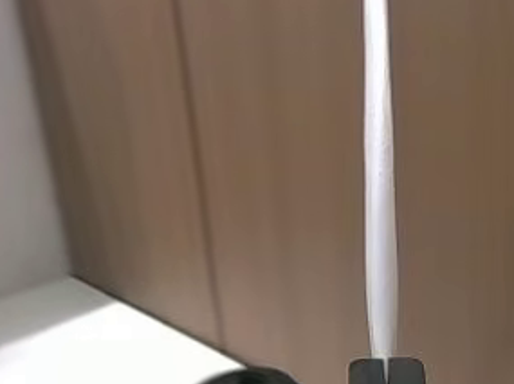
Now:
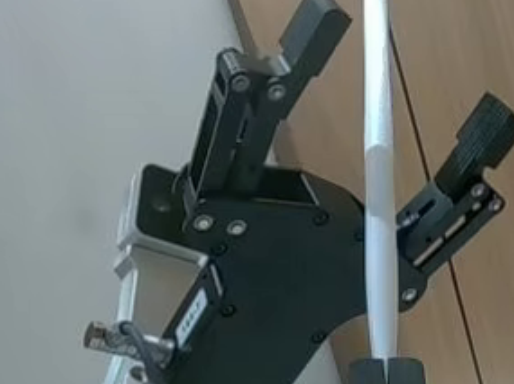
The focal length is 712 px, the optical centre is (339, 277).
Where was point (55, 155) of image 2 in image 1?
out of view
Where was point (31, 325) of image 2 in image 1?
out of view
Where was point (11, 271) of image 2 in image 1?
out of view
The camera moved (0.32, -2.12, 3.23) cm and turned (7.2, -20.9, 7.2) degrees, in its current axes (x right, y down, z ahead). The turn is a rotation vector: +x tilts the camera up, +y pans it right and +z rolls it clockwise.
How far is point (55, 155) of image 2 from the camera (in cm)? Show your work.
Same point in image 1: out of view, so can't triangulate
Depth by eye ~ 88.3 cm
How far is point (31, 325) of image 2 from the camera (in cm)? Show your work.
Same point in image 1: out of view, so can't triangulate
Depth by eye ~ 88.9 cm
